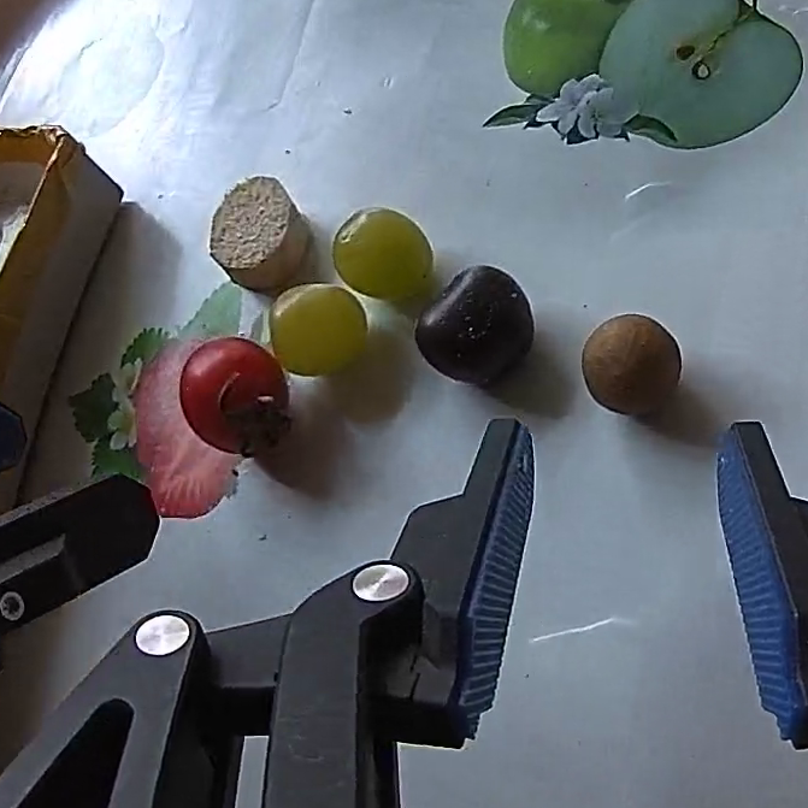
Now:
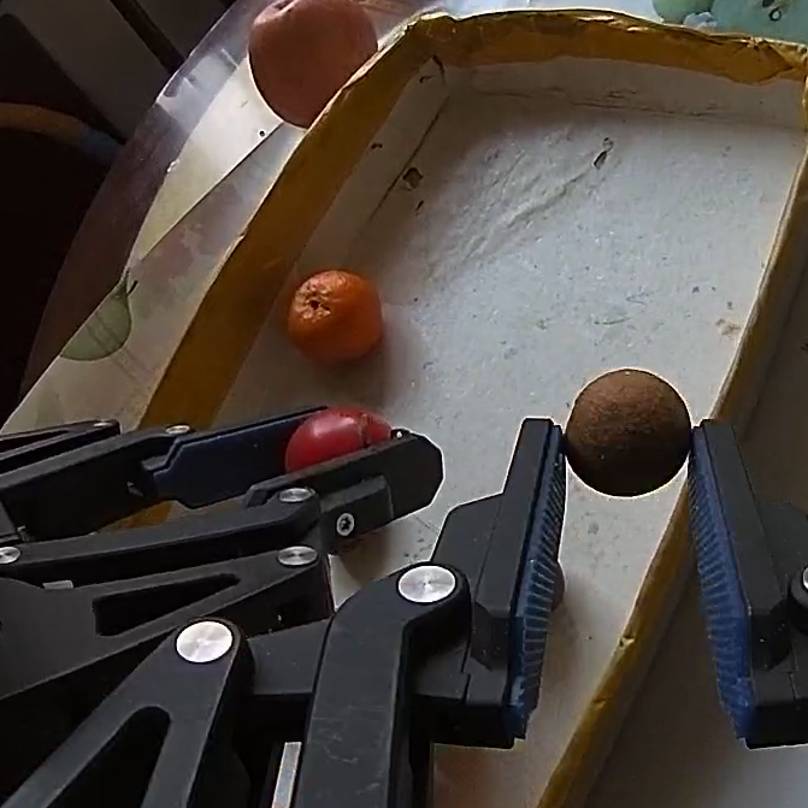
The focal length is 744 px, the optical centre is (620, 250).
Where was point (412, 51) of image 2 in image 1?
out of view
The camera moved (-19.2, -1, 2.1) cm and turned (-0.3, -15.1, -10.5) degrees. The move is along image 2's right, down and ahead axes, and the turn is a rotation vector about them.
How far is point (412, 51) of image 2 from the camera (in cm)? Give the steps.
In image 1: out of view, so can't triangulate
Estimated depth ≈ 30.1 cm
